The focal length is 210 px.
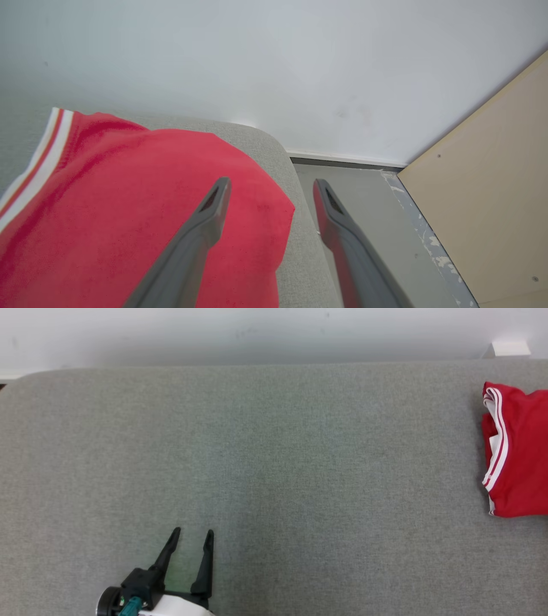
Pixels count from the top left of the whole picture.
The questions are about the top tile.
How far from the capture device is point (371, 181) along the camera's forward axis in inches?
43.36

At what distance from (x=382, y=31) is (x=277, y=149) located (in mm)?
423

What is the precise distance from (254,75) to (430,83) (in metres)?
0.60

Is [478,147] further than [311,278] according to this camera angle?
Yes

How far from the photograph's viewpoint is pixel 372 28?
0.52 metres

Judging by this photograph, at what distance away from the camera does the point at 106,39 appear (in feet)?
1.34

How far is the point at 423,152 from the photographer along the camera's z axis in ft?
3.35

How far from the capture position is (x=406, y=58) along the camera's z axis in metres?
0.60

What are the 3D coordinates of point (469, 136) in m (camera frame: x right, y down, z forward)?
(0.795, -0.069, 0.821)

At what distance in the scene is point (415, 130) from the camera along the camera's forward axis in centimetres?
89.7

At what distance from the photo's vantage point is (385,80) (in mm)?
649

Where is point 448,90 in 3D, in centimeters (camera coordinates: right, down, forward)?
(63.3, -22.7, 73.9)

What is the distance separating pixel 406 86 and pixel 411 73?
0.05 metres

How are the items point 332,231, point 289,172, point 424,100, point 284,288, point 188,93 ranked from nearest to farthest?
point 332,231
point 284,288
point 289,172
point 188,93
point 424,100

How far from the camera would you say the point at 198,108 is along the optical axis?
1.907 feet

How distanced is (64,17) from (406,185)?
1.37 m

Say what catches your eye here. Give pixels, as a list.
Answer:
- pale wooden panel (492, 192)

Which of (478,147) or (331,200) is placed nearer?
(331,200)
